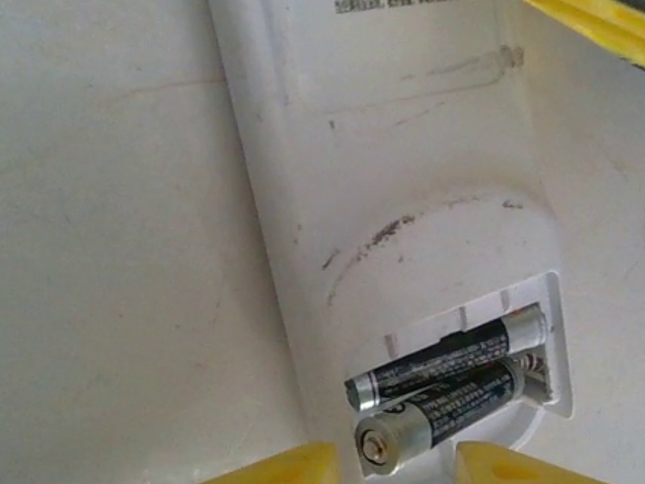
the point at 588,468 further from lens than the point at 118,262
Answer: yes
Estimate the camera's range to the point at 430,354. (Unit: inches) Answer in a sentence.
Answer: It's about 4.2 inches away.
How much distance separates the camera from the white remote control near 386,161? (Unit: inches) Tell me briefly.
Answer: 3.9 inches, roughly.
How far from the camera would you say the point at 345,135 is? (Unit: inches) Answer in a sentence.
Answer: It's about 3.7 inches away.
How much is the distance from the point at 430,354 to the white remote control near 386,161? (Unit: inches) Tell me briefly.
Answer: Approximately 1.4 inches.
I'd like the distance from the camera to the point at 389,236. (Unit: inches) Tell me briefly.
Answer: Around 3.8 inches.
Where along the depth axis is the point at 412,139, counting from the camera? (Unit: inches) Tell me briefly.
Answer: 3.9 inches from the camera.
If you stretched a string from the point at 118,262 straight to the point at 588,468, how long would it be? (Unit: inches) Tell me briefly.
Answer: roughly 5.2 inches
